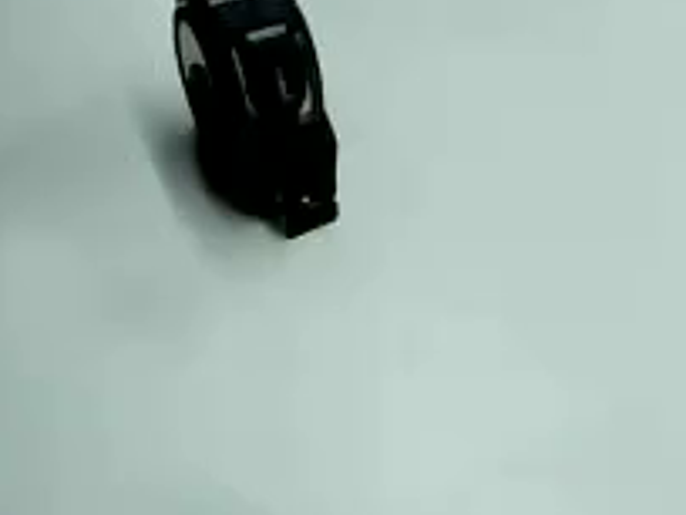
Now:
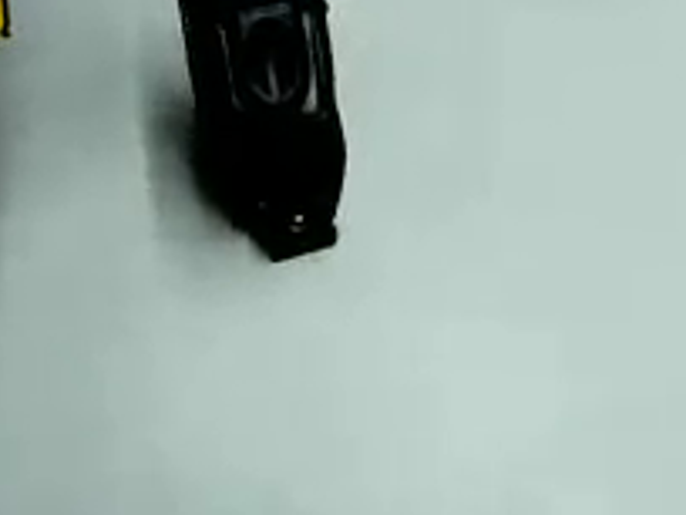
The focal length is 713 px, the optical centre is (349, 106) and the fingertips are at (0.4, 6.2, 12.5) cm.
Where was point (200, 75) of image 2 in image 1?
[200, 97]
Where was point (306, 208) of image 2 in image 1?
[312, 191]
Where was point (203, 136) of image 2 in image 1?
[206, 149]
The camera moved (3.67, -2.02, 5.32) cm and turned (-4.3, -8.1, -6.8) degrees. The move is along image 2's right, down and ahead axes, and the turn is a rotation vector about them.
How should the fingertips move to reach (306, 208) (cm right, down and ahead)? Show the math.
Match in image 1: (312, 191)
Lens distortion: small
Without the rotation = (312, 191) rotated by (4.3, 8.1, 6.8) degrees = (406, 138)
Parallax in x = 406 - 306 = 100 px
Pixels from centre = 406 - 349 = 57 px
Depth = (focal length × move right - pixels from centre × move ahead) / parallax = (713 × 3.67 - 57 × 5.32) / 100 = (2616.71 - 303.24) / 100 = 2313.47 / 100 = 23.1 cm
Right of the camera = (x - centre x) × depth / focal length = (306 - 349) × 23.1 / 713 = -1.4 cm
Down from the camera = (y - centre y) × depth / focal length = (208 - 106) × 23.1 / 713 = 3.3 cm
Offset = (right, down, depth) - fingertips = (-1.4, 3.3, 23.1) - (0.4, 6.2, 12.5) = (-1.8, -2.9, 10.6) cm
Between the fingers? no
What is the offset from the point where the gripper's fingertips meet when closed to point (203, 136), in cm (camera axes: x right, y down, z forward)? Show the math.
Match in image 1: (206, 149)
Lens distortion: small
Without the rotation = (206, 149) rotated by (4.3, 8.1, 6.8) degrees = (308, 84)
Parallax in x = 308 - 203 = 105 px
Pixels from centre = 308 - 349 = -41 px
Depth = (focal length × move right - pixels from centre × move ahead) / parallax = (713 × 3.67 - (-41) × 5.32) / 105 = (2616.71 - (-218.12)) / 105 = 2834.83 / 105 = 27.0 cm
Right of the camera = (x - centre x) × depth / focal length = (203 - 349) × 27.0 / 713 = -5.5 cm
Down from the camera = (y - centre y) × depth / focal length = (136 - 106) × 27.0 / 713 = 1.1 cm
Offset = (right, down, depth) - fingertips = (-5.5, 1.1, 27.0) - (0.4, 6.2, 12.5) = (-5.9, -5.1, 14.5) cm
Between the fingers? no
